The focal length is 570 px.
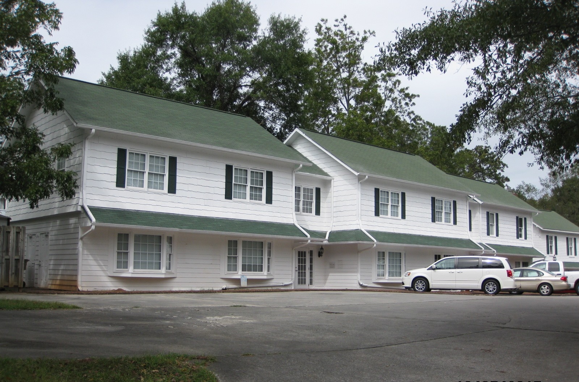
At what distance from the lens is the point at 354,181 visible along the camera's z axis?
29.9 meters

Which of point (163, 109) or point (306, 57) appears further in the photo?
point (306, 57)

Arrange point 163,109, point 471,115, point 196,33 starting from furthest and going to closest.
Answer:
point 196,33 > point 163,109 > point 471,115

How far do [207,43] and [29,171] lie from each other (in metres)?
29.4

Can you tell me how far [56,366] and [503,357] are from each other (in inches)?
255

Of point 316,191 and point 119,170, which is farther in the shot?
point 316,191

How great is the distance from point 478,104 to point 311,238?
16.2 m

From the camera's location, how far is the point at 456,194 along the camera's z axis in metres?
36.3

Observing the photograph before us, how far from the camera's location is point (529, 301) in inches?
806

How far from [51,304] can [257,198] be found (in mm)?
13901

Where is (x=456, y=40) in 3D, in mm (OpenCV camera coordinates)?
(3342, -3003, 11406)

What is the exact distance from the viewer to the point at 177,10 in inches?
1813

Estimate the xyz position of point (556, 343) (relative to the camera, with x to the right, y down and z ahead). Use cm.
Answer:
(479, 273, 1026)

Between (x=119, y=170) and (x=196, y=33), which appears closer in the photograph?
(x=119, y=170)

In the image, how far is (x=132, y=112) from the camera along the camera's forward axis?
24.0 meters

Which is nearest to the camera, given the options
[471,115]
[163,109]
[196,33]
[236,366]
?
[236,366]

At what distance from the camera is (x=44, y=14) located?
19.4 metres

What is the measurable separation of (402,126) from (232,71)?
17863mm

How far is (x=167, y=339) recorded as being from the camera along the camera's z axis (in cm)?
922

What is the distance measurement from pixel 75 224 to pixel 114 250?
173 centimetres

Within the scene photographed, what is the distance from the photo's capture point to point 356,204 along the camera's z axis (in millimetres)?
29734

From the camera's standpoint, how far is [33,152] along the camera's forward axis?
1952cm

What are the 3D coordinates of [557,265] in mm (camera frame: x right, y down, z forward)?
(14129, 3946, 30156)
